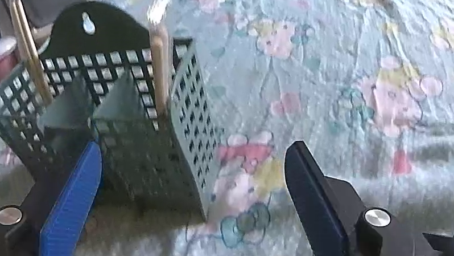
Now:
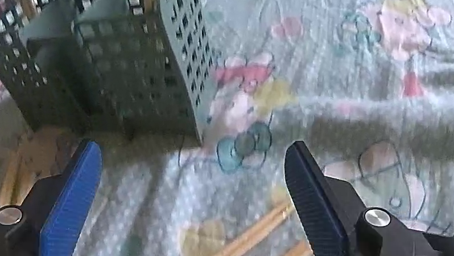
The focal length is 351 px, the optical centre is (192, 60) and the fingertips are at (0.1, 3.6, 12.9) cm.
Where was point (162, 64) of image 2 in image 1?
[172, 156]
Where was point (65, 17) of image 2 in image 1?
[78, 102]
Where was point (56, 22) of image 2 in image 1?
[69, 106]
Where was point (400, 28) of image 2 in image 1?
[392, 102]
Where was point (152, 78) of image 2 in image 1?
[162, 167]
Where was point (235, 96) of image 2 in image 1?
[237, 176]
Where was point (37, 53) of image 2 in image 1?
[53, 139]
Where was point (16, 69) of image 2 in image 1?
[32, 147]
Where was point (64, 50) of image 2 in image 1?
[79, 137]
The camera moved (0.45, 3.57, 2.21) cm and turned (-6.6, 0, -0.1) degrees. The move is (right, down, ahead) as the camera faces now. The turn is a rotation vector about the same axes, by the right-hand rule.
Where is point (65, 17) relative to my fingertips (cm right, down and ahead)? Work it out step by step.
Same point in image 1: (78, 102)
Lens distortion: too large to triangulate
Depth ≈ 26.7 cm
Right of the camera ≈ -10.2 cm
Down from the camera ≈ -3.4 cm
Offset = (right, down, depth) - fingertips = (-10.2, -3.4, 26.7) - (0.1, 3.6, 12.9) = (-10.3, -7.0, 13.8) cm
Between the fingers? no
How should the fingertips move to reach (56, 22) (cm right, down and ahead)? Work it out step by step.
Same point in image 1: (69, 106)
Lens distortion: too large to triangulate
Depth ≈ 25.5 cm
Right of the camera ≈ -10.5 cm
Down from the camera ≈ -2.9 cm
Offset = (right, down, depth) - fingertips = (-10.5, -2.9, 25.5) - (0.1, 3.6, 12.9) = (-10.6, -6.5, 12.6) cm
Between the fingers? no
